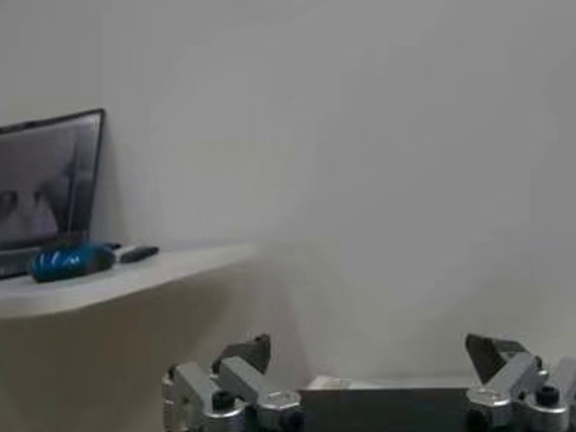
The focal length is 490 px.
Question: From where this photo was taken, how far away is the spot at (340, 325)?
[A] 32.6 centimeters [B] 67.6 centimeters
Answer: [B] 67.6 centimeters

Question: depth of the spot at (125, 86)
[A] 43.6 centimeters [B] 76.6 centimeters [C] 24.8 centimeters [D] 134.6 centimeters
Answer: [B] 76.6 centimeters

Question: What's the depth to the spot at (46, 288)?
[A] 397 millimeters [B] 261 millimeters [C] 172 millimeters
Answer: [A] 397 millimeters

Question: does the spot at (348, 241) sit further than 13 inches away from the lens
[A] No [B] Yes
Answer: [B] Yes

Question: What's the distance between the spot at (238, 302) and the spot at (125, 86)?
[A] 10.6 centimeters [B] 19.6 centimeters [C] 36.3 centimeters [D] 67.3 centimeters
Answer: [C] 36.3 centimeters

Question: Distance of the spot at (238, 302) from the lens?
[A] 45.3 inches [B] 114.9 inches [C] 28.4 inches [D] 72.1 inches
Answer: [C] 28.4 inches

